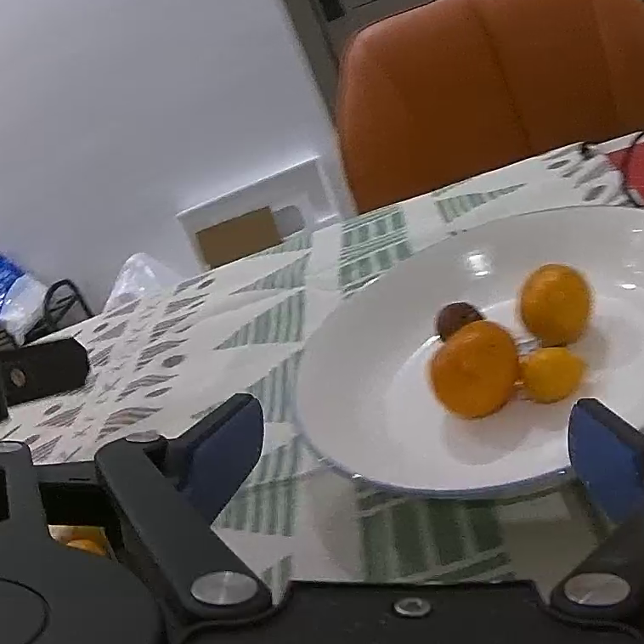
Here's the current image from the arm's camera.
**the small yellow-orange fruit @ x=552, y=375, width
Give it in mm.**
about 28mm

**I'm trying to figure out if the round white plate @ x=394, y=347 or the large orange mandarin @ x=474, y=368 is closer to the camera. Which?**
the large orange mandarin

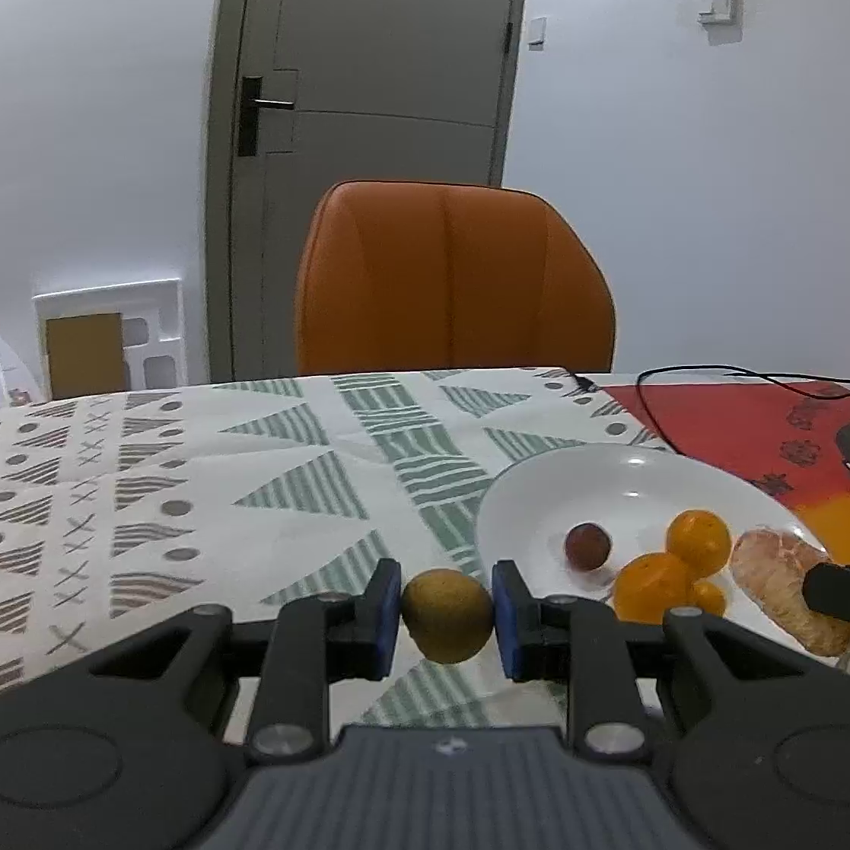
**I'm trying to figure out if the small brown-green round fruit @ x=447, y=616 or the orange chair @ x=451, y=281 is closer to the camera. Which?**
the small brown-green round fruit

